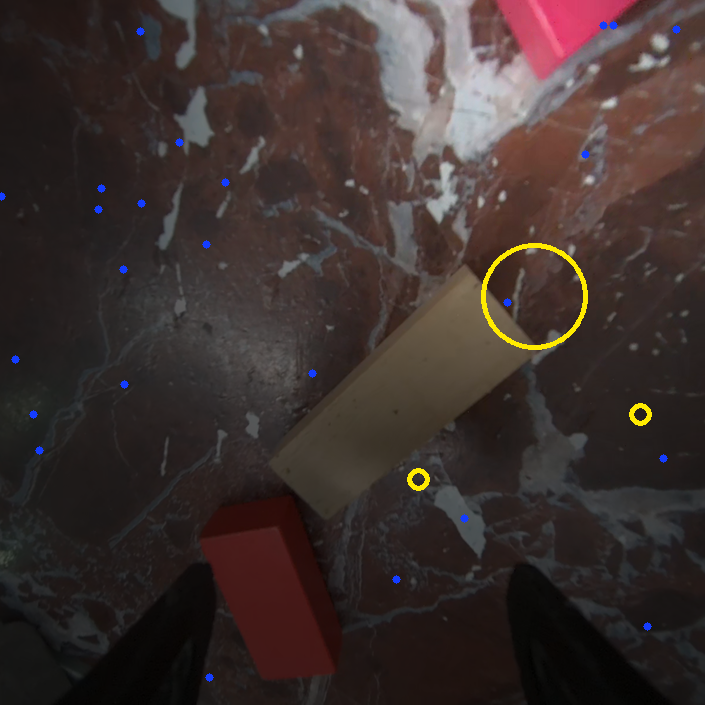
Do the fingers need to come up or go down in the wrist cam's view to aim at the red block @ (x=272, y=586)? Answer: down
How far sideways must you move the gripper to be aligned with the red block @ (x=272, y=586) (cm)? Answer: left: 2.6 centimeters
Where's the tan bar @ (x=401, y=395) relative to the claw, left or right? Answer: right
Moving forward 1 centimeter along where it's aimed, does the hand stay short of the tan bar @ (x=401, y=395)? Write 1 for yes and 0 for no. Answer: 1
